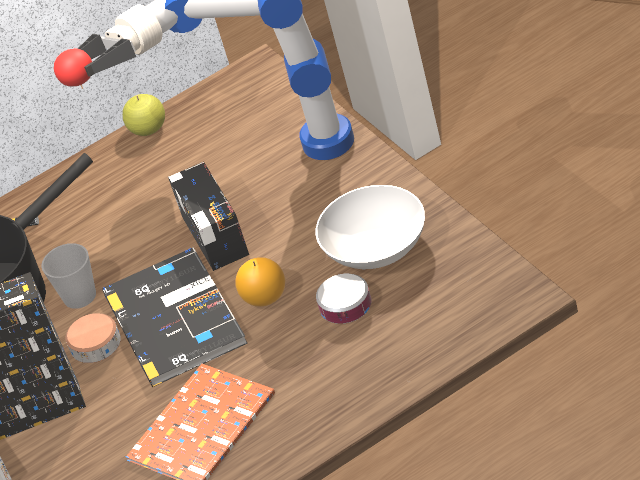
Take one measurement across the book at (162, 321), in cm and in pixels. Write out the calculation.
Physical size ≈ 16.7 cm
Opposite edges: (127, 339), (219, 293)
Size in pixels = √((219 - 127)² + (339 - 293)²) = 103 px
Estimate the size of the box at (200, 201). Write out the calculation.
Physical size ≈ 18.0 cm
Opposite edges: (183, 170), (234, 260)
Size in pixels = √((234 - 183)² + (260 - 170)²) = 103 px
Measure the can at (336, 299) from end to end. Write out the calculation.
Physical size ≈ 8.4 cm
Opposite edges: (318, 306), (368, 290)
Size in pixels = √((368 - 318)² + (306 - 290)²) = 52 px
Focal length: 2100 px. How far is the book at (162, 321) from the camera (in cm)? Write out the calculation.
Depth = focal length × physical size / size in pixels = 2100 × 16.7 / 103 = 340.5 cm
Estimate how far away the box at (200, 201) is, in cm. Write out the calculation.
Depth = focal length × physical size / size in pixels = 2100 × 18.0 / 103 = 367.0 cm
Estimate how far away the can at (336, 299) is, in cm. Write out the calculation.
Depth = focal length × physical size / size in pixels = 2100 × 8.4 / 52 = 339.2 cm
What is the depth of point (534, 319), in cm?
324.6
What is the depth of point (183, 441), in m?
3.21
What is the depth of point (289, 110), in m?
3.74
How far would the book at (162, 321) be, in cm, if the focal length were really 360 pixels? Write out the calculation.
Depth = focal length × physical size / size in pixels = 360 × 16.7 / 103 = 58.4 cm
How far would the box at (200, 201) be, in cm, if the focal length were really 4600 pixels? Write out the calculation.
Depth = focal length × physical size / size in pixels = 4600 × 18.0 / 103 = 803.9 cm
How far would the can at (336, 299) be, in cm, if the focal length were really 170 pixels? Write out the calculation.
Depth = focal length × physical size / size in pixels = 170 × 8.4 / 52 = 27.5 cm
